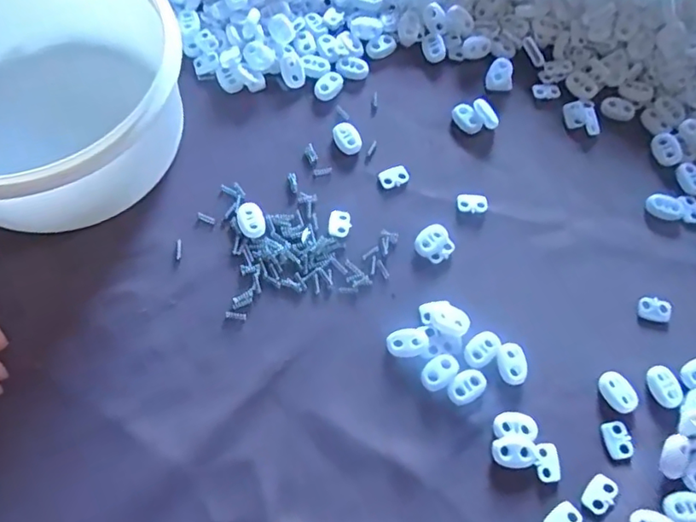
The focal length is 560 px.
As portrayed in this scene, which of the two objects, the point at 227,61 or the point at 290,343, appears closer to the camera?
the point at 290,343

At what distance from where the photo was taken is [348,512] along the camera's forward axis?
280 millimetres

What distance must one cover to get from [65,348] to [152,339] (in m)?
0.046

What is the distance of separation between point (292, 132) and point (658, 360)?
25.9 centimetres

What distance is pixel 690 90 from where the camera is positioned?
37.0 cm

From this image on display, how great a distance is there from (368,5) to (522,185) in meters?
0.170

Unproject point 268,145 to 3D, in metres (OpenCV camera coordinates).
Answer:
(-0.051, -0.074, 0.362)

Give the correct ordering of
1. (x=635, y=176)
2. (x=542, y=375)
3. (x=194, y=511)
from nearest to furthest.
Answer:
(x=194, y=511) < (x=542, y=375) < (x=635, y=176)

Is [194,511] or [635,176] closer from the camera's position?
[194,511]

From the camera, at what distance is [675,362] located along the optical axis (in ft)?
1.037

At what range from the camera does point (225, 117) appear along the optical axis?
37.5 centimetres

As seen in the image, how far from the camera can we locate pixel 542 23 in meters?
0.394

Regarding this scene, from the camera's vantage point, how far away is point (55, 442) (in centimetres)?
28.9

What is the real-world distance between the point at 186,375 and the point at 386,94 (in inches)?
8.82

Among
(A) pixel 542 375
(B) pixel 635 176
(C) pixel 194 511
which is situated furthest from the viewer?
(B) pixel 635 176

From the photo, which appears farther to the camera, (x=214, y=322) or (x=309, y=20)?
(x=309, y=20)

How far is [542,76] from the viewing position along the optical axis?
39.0 cm

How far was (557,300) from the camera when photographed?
0.328 m

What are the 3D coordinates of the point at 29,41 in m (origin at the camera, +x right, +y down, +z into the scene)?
(-0.208, -0.143, 0.367)

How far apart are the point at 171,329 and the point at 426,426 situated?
0.149 metres

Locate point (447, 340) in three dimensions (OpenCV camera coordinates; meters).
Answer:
(0.056, 0.045, 0.316)

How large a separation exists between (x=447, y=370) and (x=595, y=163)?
0.588 feet

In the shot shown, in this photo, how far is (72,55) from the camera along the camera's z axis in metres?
0.380
